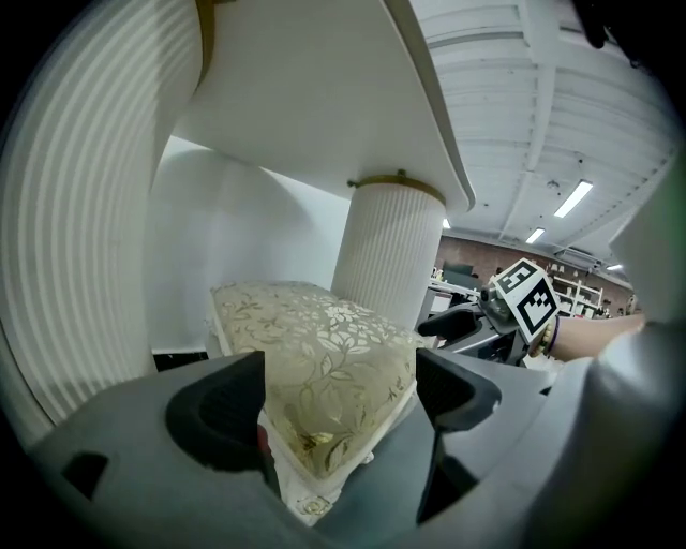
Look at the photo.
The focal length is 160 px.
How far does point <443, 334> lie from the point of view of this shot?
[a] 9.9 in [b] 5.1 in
[a] 9.9 in

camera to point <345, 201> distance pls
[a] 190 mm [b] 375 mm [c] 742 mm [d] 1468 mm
[c] 742 mm

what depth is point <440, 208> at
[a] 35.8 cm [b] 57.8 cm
[a] 35.8 cm

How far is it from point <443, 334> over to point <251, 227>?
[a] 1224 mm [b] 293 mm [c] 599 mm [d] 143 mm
[c] 599 mm

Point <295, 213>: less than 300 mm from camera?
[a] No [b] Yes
[a] No

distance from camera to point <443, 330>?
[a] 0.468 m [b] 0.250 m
[b] 0.250 m

